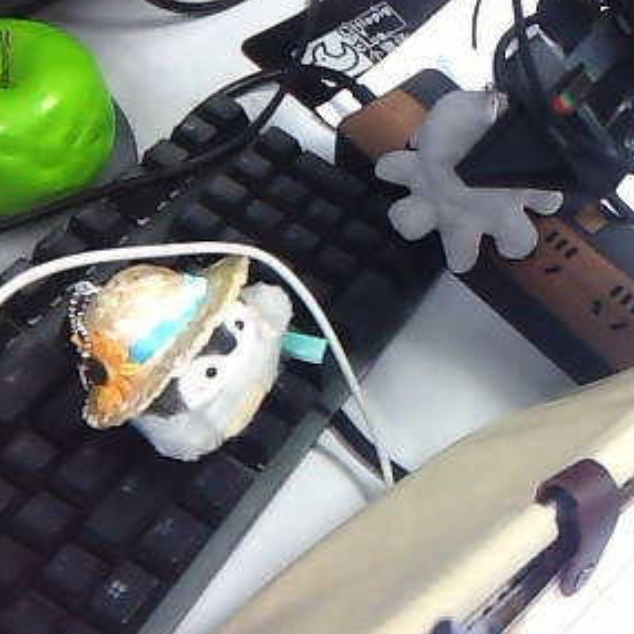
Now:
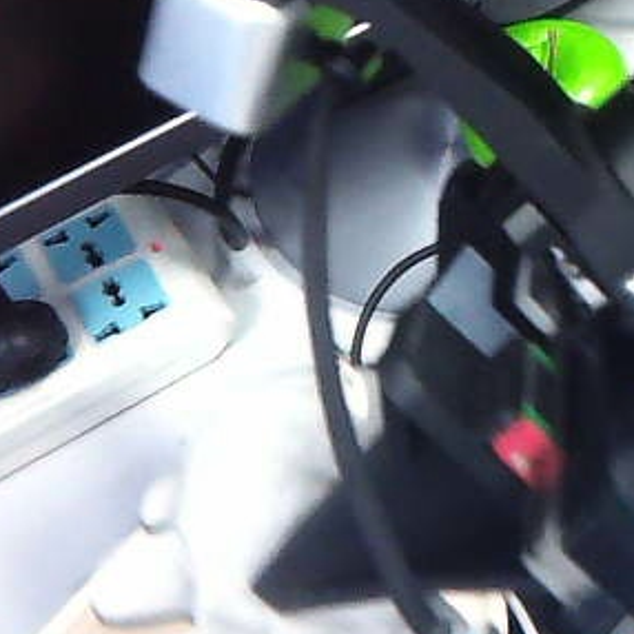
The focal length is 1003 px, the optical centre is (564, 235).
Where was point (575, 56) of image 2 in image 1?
[36, 57]
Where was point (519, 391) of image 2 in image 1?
moved
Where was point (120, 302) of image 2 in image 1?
out of view
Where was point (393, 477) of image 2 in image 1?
out of view
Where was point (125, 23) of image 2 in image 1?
out of view
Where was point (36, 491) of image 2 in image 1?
out of view
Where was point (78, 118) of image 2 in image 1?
out of view
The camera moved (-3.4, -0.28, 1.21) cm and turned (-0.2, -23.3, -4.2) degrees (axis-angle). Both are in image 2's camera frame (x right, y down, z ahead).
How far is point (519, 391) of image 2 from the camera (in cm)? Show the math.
Same point in image 1: it moved, so can't triangulate
Estimated depth: about 16.7 cm
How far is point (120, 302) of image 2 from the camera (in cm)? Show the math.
Same point in image 1: out of view, so can't triangulate
Estimated depth: about 43.9 cm
